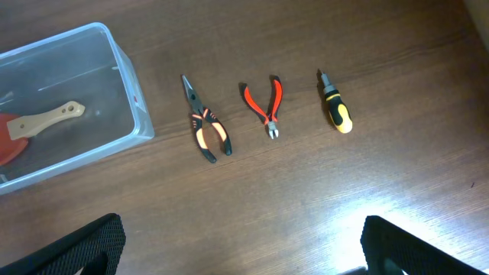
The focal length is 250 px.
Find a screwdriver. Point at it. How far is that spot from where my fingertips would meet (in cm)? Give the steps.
Where the fingertips would meet: at (241, 227), depth ≈ 9.5 cm
Screwdriver: at (338, 110), depth ≈ 42.4 cm
Forward = object depth - fingertip depth = 42.4 - 9.5 = 32.9 cm
Right of the fingertips ≈ 16.6 cm
Down from the fingertips ≈ -8.0 cm
Distance = √(forward² + right² + down²) = √(32.9² + 16.6² + (-8.0)²) = 37.7 cm
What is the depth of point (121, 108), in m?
0.453
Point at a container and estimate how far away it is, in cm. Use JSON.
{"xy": [72, 67], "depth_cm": 44.7}
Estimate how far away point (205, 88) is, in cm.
45.7
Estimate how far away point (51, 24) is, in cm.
47.7
